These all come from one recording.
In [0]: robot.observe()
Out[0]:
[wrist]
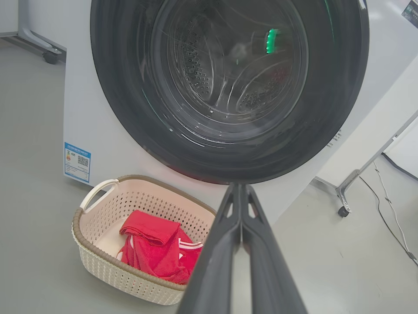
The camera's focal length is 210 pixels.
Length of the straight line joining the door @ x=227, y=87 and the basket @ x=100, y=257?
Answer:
384 millimeters
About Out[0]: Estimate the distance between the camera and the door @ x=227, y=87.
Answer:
446 millimeters
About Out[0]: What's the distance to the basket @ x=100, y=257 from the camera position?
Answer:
359 millimeters
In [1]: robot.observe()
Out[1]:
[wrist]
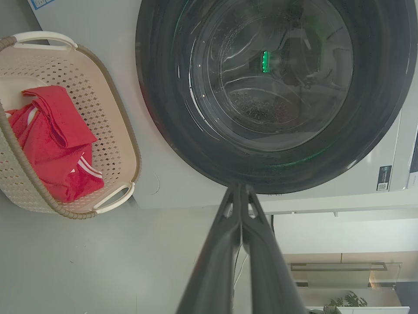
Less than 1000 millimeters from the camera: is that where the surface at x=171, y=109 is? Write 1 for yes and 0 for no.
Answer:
1
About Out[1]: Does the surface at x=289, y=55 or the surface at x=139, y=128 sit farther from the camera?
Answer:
the surface at x=139, y=128
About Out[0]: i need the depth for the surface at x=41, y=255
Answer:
416 millimeters
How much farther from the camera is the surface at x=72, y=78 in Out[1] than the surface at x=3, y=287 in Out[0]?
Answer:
87 millimeters
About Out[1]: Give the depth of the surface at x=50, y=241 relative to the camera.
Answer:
465 millimeters
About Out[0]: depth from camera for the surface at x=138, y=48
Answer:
405 millimeters
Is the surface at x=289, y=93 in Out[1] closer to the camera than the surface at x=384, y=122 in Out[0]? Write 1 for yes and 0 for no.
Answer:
1
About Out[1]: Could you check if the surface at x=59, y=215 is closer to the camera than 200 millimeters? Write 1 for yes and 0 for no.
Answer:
0
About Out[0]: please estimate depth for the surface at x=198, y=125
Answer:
468 millimeters
